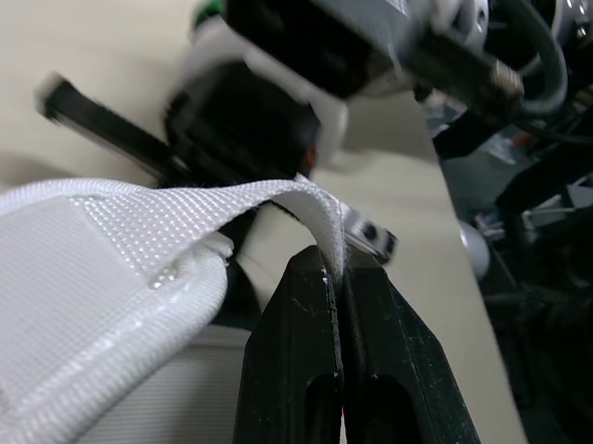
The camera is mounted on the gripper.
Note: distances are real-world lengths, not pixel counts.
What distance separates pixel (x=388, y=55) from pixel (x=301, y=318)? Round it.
About 0.05 m.

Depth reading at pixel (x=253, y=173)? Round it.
About 0.11 m.

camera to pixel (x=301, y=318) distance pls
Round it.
About 0.07 m.

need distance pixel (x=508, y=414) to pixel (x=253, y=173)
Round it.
About 0.17 m.

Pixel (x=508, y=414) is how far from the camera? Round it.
About 0.19 m.

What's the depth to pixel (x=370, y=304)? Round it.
About 0.07 m.

